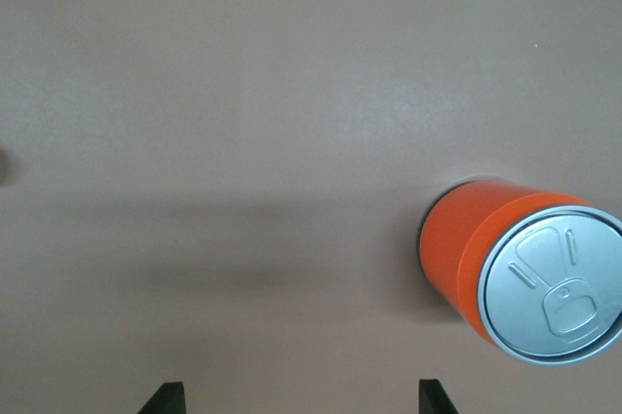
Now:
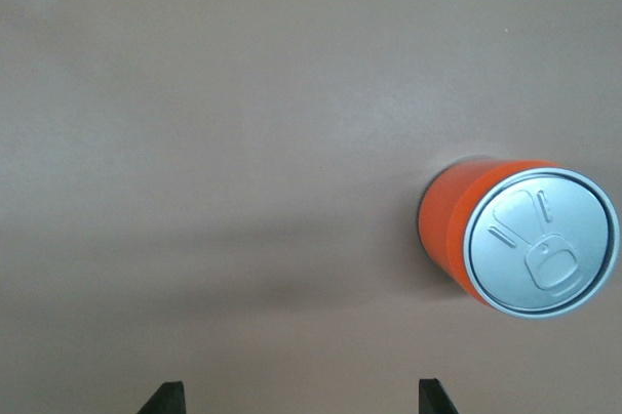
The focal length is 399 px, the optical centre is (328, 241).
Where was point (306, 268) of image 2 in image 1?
[293, 278]
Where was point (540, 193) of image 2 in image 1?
[569, 232]
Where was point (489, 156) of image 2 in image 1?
[501, 177]
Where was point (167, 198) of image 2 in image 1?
[145, 185]
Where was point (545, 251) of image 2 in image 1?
[565, 295]
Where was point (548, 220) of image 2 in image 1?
[573, 263]
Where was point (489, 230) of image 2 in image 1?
[509, 266]
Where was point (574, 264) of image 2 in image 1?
[593, 312]
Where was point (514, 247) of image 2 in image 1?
[533, 288]
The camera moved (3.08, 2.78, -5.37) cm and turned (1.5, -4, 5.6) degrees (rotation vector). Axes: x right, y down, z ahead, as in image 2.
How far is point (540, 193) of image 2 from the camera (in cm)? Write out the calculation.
Match in image 1: (569, 232)
Lens distortion: small
Corrected for the turn = (569, 232) rotated by (-1.5, 4, -5.6) degrees = (607, 216)
Disparity in x = 607 − 540 = 67 px
Pixels from centre = 607 − 328 = 279 px
Depth = (focal length × move right − pixels from centre × move ahead) ÷ disparity = (399 × 3.08 − 279 × (-5.37)) ÷ 67 = (1228.92 − (-1498.23)) ÷ 67 = 2727.15 ÷ 67 = 40.7 cm
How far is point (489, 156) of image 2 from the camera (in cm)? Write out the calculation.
Match in image 1: (501, 177)
Lens distortion: small
Corrected for the turn = (501, 177) rotated by (-1.5, 4, -5.6) degrees = (527, 167)
Disparity in x = 527 − 489 = 38 px
Pixels from centre = 527 − 328 = 199 px
Depth = (focal length × move right − pixels from centre × move ahead) ÷ disparity = (399 × 3.08 − 199 × (-5.37)) ÷ 38 = (1228.92 − (-1068.63)) ÷ 38 = 2297.55 ÷ 38 = 60.5 cm
